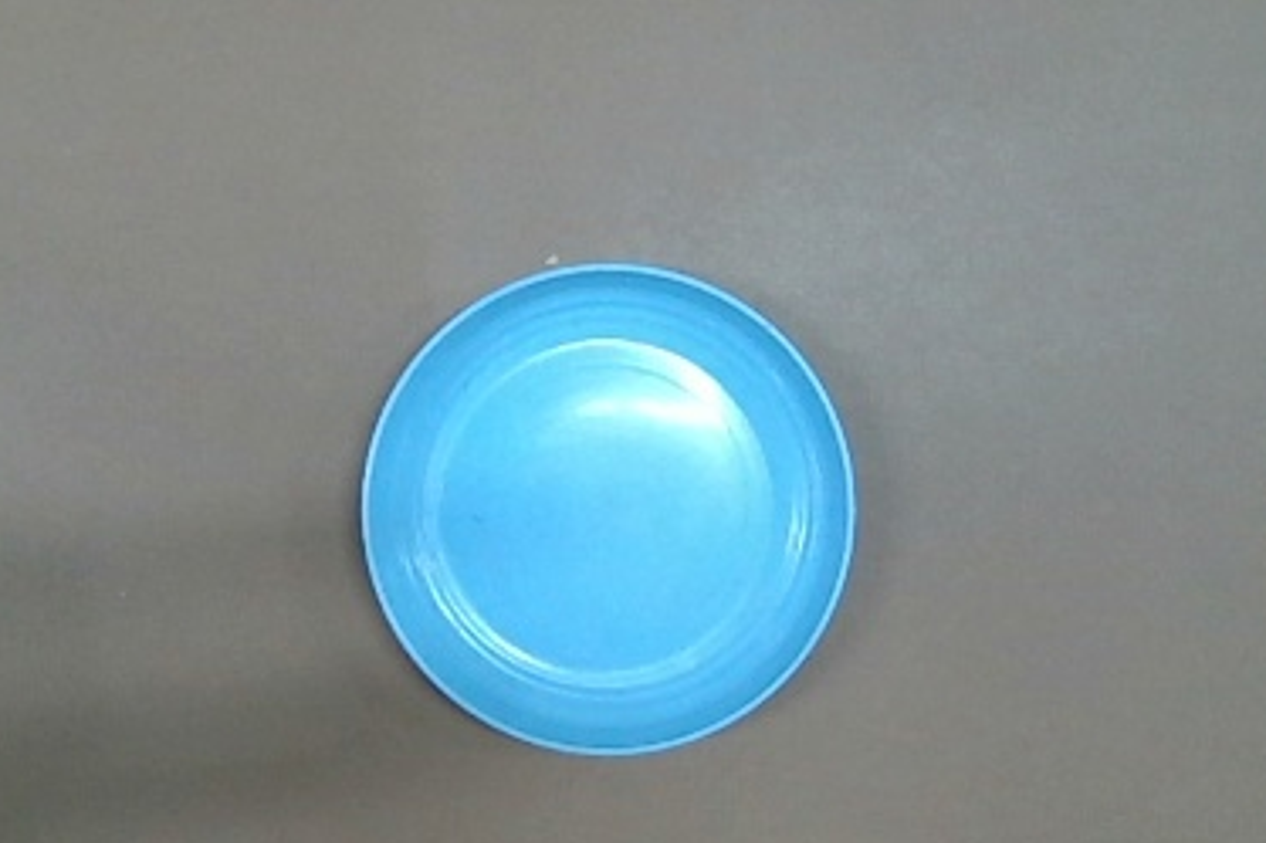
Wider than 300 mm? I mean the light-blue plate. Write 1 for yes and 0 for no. 0
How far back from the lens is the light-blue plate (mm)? 543
